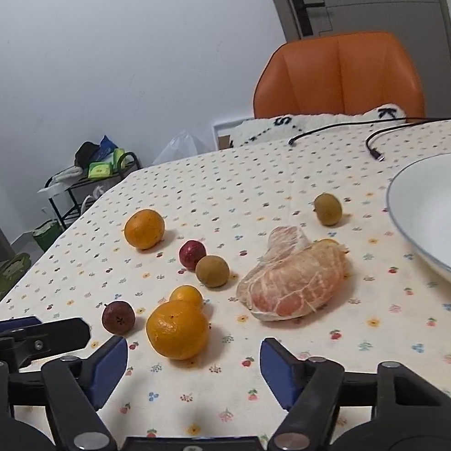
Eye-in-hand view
**if the fingers only open to 2 cm, is the large round orange mandarin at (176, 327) narrow enough for them?
[a] Yes [b] No**
[b] No

**Express, in the camera's frame, the shift needed to bring the large round orange mandarin at (176, 327) to the location of the smaller round orange fruit at (184, 292): left/right, up/down, forward/back. I need it in cm.**
right by 0.4 cm; up by 1.8 cm; forward by 3.4 cm

